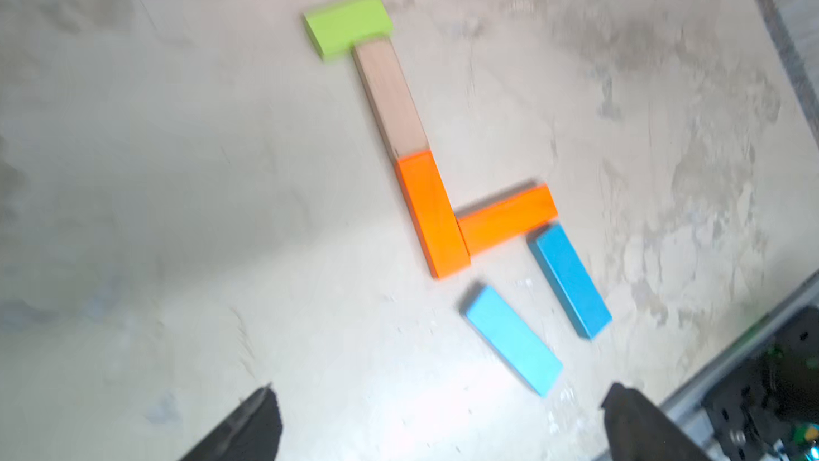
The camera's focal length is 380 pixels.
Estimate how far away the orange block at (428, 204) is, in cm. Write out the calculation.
Actual size ≈ 8.8 cm
Endpoints: (412, 155), (452, 273)
Size in pixels = √((452 - 412)² + (273 - 155)²) = 125 px
Distance = focal length × actual size / size in pixels = 380 × 8.8 / 125 = 26.8 cm
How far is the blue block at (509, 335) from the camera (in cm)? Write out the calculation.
Actual size ≈ 8.9 cm
Endpoints: (475, 298), (554, 383)
Size in pixels = √((554 - 475)² + (383 - 298)²) = 116 px
Distance = focal length × actual size / size in pixels = 380 × 8.9 / 116 = 29.2 cm
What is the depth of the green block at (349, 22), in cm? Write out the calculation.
Actual size ≈ 6.2 cm
Endpoints: (311, 39), (384, 8)
Size in pixels = √((384 - 311)² + (39 - 8)²) = 79 px
Distance = focal length × actual size / size in pixels = 380 × 6.2 / 79 = 29.8 cm
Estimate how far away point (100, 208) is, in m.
0.224
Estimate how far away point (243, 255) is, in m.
0.245
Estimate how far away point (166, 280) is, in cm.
22.9
